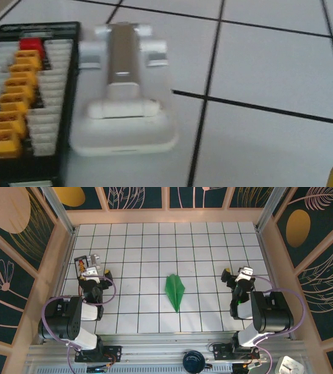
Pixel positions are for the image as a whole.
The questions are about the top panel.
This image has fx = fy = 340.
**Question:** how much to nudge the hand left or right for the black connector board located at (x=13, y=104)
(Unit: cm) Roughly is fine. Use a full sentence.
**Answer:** The side-to-side move that centers the gripper on the black connector board located at (x=13, y=104) is 9 centimeters left.

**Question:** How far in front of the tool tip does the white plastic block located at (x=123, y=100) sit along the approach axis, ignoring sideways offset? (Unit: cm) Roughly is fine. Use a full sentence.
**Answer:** Moving straight along its axis, the tool tip reaches the level of the white plastic block located at (x=123, y=100) after 11 centimeters.

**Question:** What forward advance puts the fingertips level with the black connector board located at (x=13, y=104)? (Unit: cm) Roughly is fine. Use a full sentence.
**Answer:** Depth-wise, along the approach, the black connector board located at (x=13, y=104) lies in front of the fingers by 10 centimeters.

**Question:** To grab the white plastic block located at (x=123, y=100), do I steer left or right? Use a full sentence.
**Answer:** With the gripper as reference, the white plastic block located at (x=123, y=100) sits to the left.

